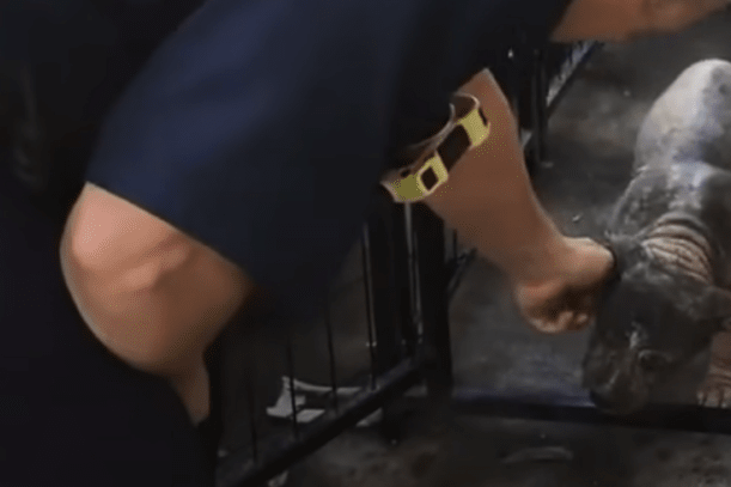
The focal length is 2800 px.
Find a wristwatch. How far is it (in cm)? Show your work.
Pixel: (440, 152)
Endpoints: (395, 201), (482, 107)
Span in pixels = √((482 - 395)² + (201 - 107)²) = 128 px
Physical span ≈ 9.3 cm
Depth = focal length × physical span / span in pixels = 2800 × 9.3 / 128 = 203.4 cm
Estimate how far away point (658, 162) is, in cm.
285.8
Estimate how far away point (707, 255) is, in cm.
269.4
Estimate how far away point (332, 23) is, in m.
1.62
